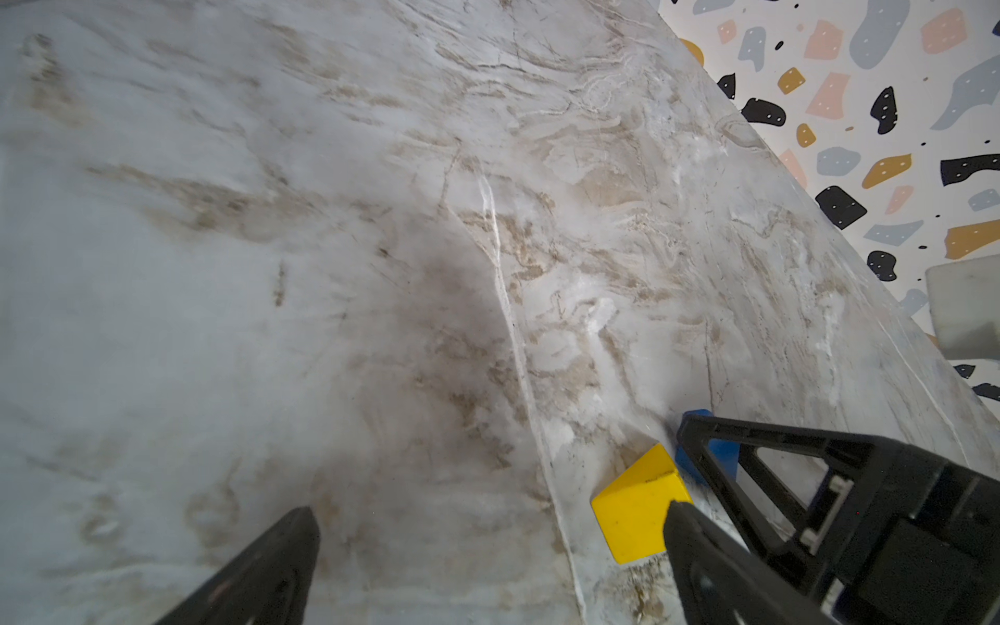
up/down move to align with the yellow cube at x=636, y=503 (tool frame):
down by 5.0 centimeters
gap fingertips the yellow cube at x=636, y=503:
9.5 centimeters
